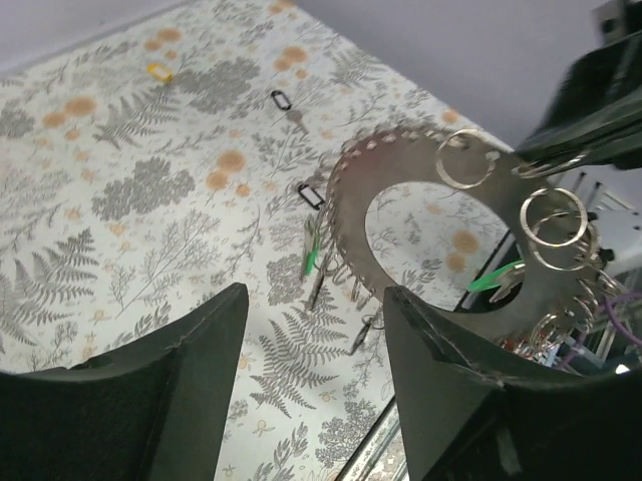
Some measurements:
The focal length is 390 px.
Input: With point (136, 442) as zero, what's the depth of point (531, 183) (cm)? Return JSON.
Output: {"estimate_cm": 8.8}
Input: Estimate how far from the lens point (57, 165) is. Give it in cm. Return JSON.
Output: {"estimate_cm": 51.1}
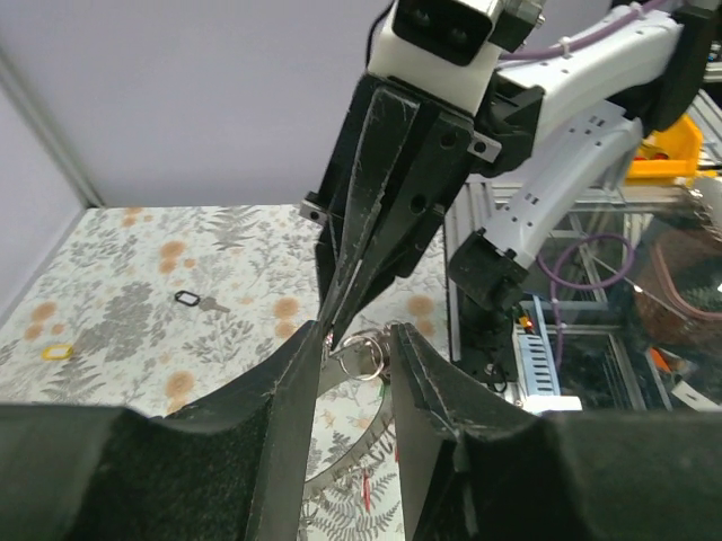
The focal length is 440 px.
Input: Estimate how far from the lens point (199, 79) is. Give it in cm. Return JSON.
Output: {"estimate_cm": 72.3}
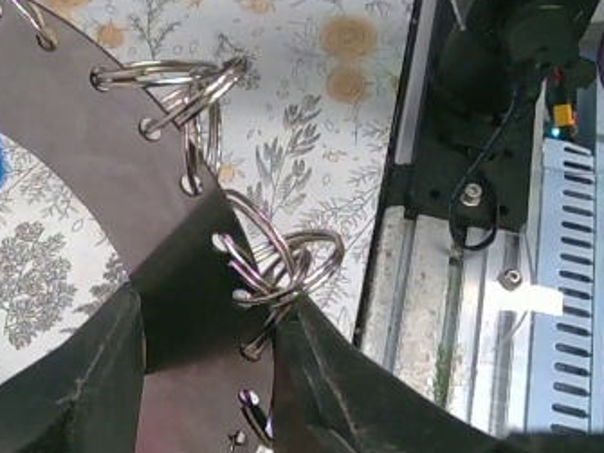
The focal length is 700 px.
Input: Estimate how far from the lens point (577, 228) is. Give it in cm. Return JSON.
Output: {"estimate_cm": 43.6}
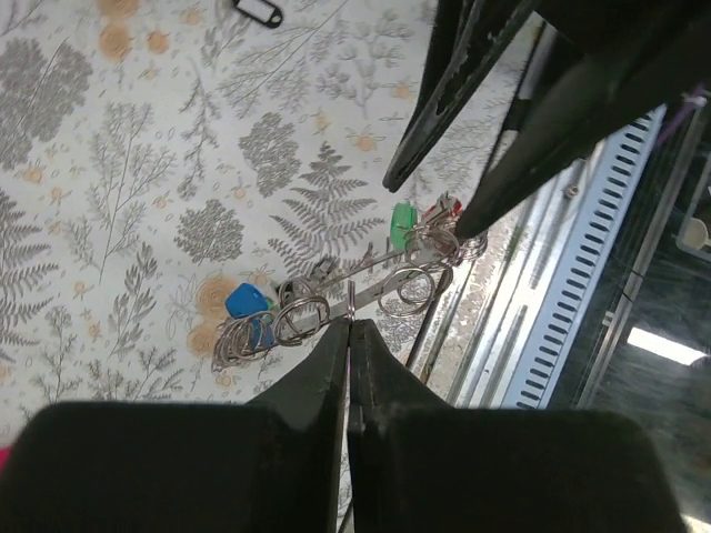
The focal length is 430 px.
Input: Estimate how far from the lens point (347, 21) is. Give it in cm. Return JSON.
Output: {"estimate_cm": 38.9}
